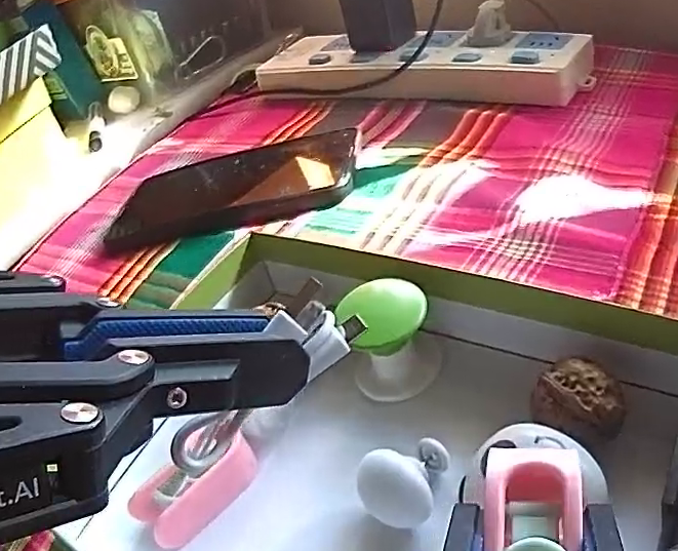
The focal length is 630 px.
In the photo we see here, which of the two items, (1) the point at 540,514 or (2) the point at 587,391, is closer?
(1) the point at 540,514

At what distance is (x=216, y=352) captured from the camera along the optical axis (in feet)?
0.483

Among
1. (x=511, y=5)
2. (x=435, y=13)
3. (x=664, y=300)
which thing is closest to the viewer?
(x=664, y=300)

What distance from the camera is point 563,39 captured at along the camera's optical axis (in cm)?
39.3

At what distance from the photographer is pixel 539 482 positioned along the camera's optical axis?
0.106 metres

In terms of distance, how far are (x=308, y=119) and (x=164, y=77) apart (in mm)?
227

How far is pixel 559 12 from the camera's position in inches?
18.78

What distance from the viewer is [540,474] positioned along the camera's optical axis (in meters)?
0.106

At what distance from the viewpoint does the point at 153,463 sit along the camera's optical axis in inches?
9.22

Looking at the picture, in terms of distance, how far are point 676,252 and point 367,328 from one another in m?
0.138

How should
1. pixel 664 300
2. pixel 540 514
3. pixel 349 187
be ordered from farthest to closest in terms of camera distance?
pixel 349 187, pixel 664 300, pixel 540 514

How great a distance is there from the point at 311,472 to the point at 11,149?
44.0cm

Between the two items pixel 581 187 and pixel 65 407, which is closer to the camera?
pixel 65 407

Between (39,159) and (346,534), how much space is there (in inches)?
18.47

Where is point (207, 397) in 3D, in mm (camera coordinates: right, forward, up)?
(-31, 140, -26)

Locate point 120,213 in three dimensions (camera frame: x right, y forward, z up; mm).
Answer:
(-145, 397, 43)

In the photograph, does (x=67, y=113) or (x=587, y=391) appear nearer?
(x=587, y=391)

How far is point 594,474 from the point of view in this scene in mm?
156

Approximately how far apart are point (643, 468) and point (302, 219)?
22.0 cm

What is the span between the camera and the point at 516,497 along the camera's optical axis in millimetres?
106

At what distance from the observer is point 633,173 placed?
0.294 m

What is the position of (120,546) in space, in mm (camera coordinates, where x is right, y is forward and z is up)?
(-86, 209, -93)

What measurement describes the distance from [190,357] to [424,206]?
7.60 inches
